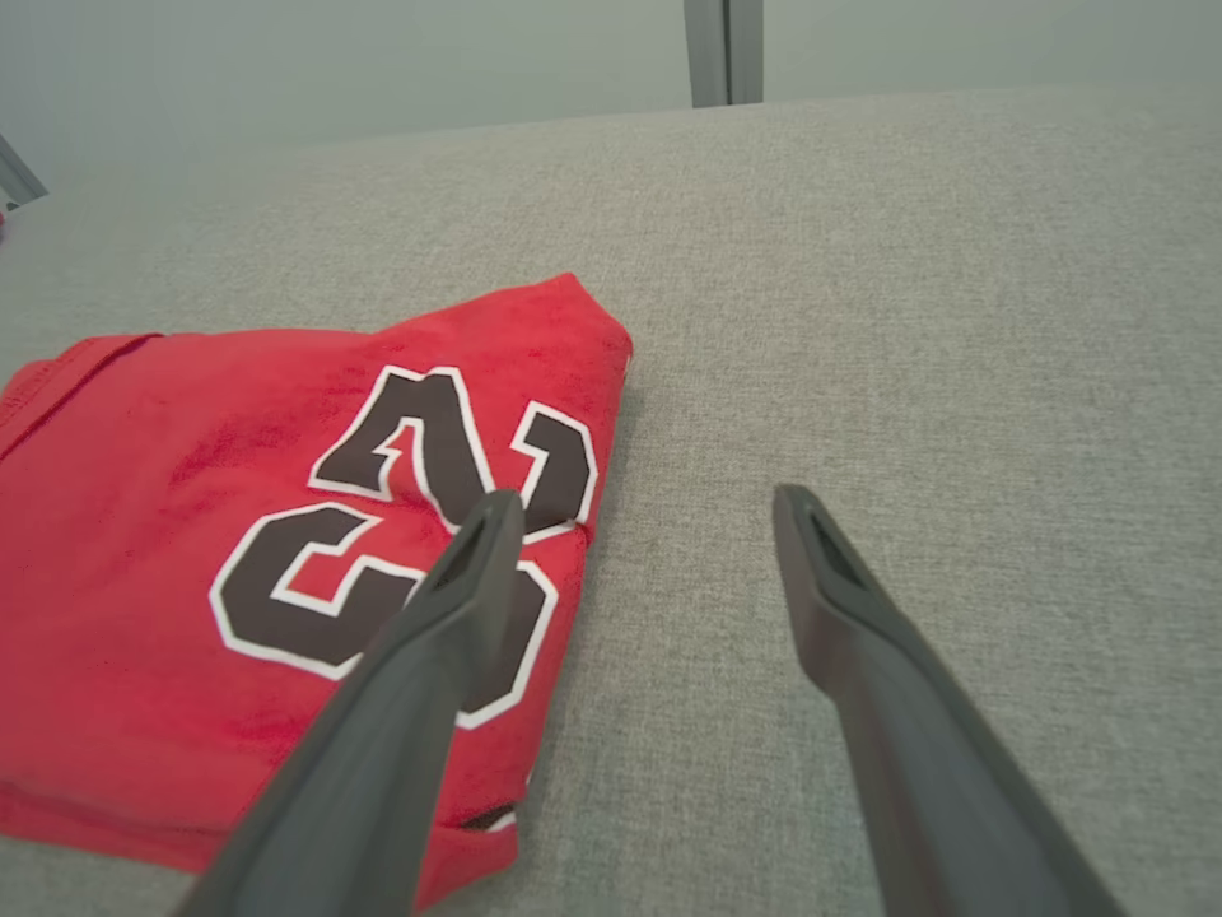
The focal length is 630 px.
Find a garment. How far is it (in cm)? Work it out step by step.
Position in the image: (129, 510)
Endpoints: (147, 861), (247, 331)
Apparent span = √((247 − 147)² + (861 − 331)²) = 539 px
Real span ≈ 15.4 cm
Depth = focal length × real span / apparent span = 630 × 15.4 / 539 = 18.0 cm
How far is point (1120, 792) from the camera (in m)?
0.126
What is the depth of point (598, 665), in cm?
16.0
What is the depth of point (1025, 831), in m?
0.059
